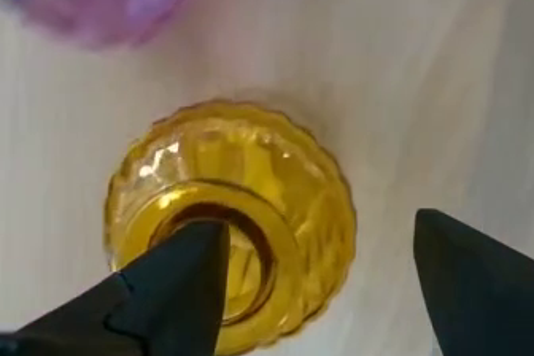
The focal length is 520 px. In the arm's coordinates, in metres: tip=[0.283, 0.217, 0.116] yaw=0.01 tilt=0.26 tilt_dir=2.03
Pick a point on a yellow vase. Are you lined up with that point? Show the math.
Yellow vase: at (224, 164)
Where the gripper would land: (331, 221)
Gap right in the picture ≈ -0.024 m
Gap up in the picture ≈ 0.013 m
Picture right, in the arm's axes = (cos(yaw), sin(yaw)) = (cos(0.01), sin(0.01)) = (1.000, 0.010)
Picture up, in the arm's axes = (-sin(yaw), cos(yaw)) = (-0.010, 1.000)
Move = gap right × picture right + gap up × picture up = -0.024 × (1.000, 0.010) + 0.013 × (-0.010, 1.000) = (-0.024, 0.013) m
Goal = tip + move = (0.283, 0.217) + (-0.024, 0.013) = (0.259, 0.230) m
Length of the move = √((-0.024)² + 0.013²) = 0.027 m
Lined up (within 0.02 m)? 0.027 ≥ 0.02, so no
